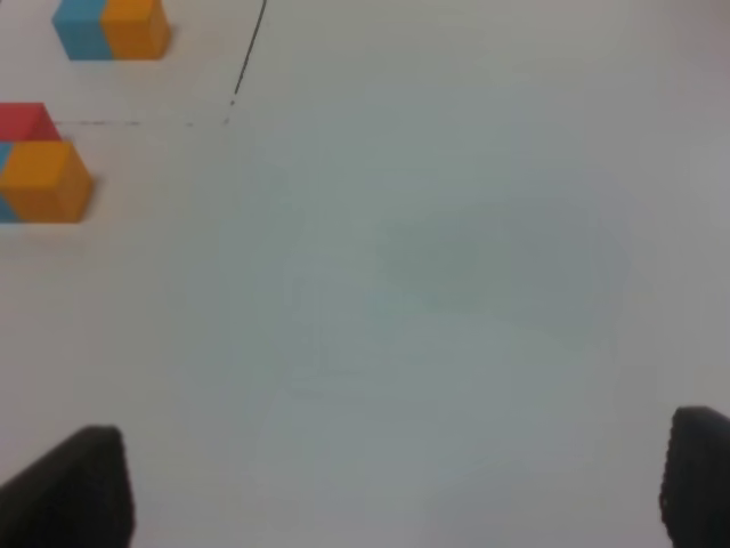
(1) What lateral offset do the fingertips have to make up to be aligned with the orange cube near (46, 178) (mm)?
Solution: 196mm to the left.
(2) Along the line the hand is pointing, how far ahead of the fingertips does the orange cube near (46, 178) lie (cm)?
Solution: 34cm.
